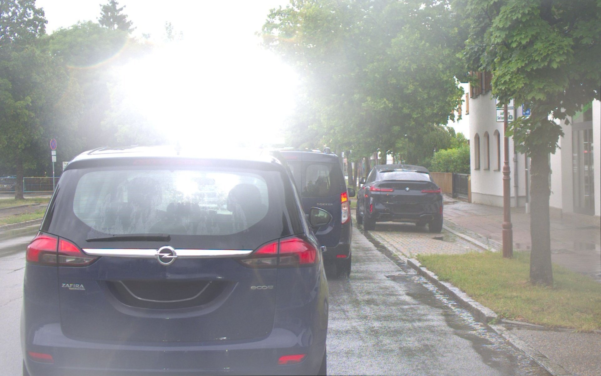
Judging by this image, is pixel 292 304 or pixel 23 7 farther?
pixel 23 7

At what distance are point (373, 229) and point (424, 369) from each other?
17922mm

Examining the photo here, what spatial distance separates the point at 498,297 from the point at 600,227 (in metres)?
13.3

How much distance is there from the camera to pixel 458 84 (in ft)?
121

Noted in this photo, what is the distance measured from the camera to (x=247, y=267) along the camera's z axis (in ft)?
18.9

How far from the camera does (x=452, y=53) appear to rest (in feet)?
121

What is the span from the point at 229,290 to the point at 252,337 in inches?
10.9

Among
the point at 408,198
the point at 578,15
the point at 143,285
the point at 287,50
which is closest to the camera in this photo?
the point at 143,285

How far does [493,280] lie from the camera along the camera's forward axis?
43.8 feet

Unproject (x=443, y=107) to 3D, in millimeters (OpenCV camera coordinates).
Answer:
(4979, -2615, 36919)

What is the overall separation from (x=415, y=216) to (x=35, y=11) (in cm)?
2363

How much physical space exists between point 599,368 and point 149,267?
419 centimetres

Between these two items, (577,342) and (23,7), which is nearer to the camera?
(577,342)

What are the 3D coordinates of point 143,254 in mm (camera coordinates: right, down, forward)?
(-831, 374, 5744)

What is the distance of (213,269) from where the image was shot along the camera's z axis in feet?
18.9

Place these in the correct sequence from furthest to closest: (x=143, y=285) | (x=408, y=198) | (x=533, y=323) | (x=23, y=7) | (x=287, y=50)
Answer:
1. (x=23, y=7)
2. (x=287, y=50)
3. (x=408, y=198)
4. (x=533, y=323)
5. (x=143, y=285)

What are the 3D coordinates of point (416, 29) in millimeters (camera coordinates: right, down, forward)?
(4012, -5210, 36333)

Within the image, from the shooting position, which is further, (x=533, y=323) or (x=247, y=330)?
(x=533, y=323)

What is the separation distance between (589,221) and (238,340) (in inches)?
862

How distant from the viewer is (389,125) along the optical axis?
1602 inches

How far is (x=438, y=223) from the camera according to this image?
2617cm

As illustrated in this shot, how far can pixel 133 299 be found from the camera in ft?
18.7

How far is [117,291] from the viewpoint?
18.7 feet
